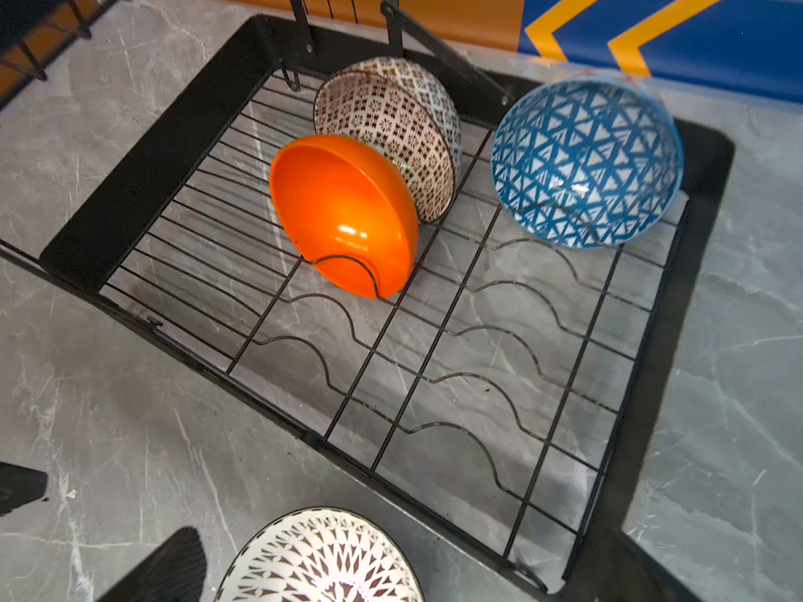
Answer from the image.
[request] Imagine arms parked at each side of the frame. Which arm, right or left, would need to stretch more to reach the blue-white triangle-patterned bowl at [589, 158]?
(A) right
(B) left
[reply] B
[request] Which side of the image centre is crowded by the blue-white triangle-patterned bowl at [589, 158], right or left?
(A) right
(B) left
[reply] A
